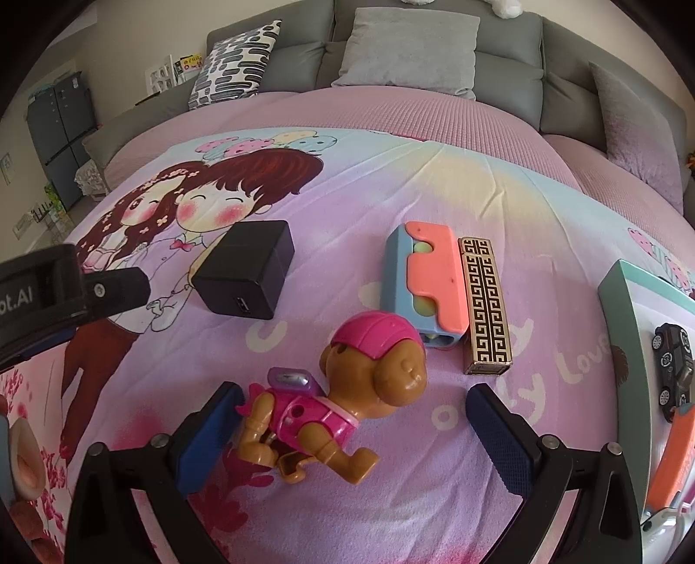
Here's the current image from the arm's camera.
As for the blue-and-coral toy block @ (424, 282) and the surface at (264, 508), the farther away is the blue-and-coral toy block @ (424, 282).
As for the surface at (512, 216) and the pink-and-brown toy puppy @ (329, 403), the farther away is the surface at (512, 216).
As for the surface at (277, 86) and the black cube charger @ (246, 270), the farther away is the surface at (277, 86).
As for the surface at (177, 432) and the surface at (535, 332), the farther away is the surface at (535, 332).
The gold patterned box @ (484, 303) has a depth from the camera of 4.7 in.
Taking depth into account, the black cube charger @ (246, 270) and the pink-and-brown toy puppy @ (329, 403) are 2.9 in apart.
